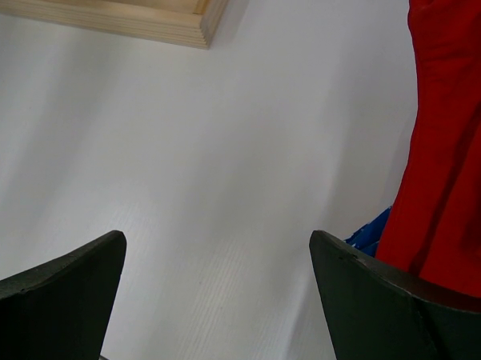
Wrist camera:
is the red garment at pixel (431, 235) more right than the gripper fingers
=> yes
